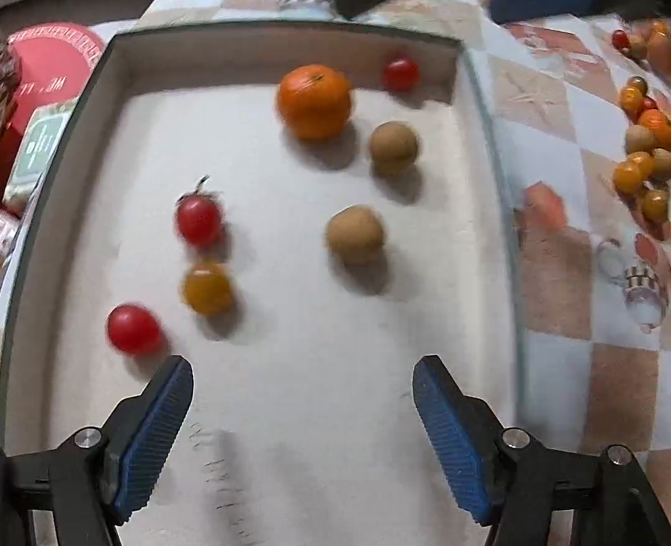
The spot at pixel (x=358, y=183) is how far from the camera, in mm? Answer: Approx. 182 millimeters.
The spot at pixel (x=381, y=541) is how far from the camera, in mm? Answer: Approx. 134 millimeters.
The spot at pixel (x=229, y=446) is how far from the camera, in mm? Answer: Approx. 141 millimeters.
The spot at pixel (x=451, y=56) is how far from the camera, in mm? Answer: Approx. 190 millimeters.
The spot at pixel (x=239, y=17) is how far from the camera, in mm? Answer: Approx. 221 millimeters.
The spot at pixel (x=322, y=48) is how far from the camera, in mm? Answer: Approx. 192 millimeters.
